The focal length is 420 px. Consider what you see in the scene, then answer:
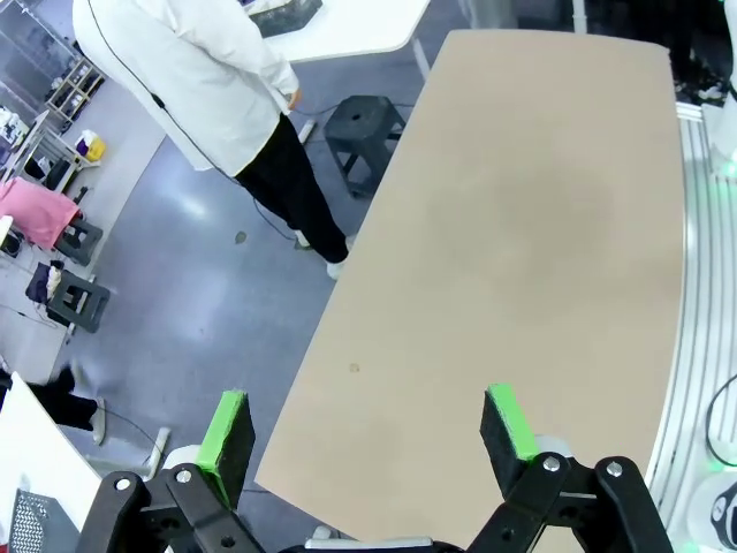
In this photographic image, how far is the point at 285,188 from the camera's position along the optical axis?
1.346 m

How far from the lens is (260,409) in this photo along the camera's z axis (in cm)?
176.8

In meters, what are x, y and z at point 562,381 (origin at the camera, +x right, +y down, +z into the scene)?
(0.289, 0.145, 0.559)

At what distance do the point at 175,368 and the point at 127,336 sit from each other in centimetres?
57.4

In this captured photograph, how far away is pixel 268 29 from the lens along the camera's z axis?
4.794 ft

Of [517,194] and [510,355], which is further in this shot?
[517,194]

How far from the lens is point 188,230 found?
2512 millimetres

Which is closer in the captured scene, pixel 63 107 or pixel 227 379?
pixel 227 379

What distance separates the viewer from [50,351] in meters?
2.717

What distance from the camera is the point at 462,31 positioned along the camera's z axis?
989mm

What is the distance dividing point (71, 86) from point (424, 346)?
5684 mm

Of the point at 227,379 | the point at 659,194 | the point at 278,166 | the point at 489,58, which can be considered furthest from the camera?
the point at 227,379

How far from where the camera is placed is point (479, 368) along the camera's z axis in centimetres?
61.6

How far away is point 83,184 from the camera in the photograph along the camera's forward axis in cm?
371.4

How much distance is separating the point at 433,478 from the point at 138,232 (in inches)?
115.30

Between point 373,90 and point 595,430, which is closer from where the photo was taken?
point 595,430

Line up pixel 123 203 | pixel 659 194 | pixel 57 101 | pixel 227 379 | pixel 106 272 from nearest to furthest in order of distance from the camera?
pixel 659 194 < pixel 227 379 < pixel 106 272 < pixel 123 203 < pixel 57 101

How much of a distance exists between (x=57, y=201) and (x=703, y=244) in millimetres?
3696

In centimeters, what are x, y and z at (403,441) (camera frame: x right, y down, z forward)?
(5.7, 24.3, 61.3)

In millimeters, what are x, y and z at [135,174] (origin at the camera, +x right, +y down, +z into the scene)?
(-2033, -960, 3206)

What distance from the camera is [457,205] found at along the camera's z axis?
2.480ft

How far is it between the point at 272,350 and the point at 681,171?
67.28 inches

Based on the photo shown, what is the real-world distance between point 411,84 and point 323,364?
2.078m
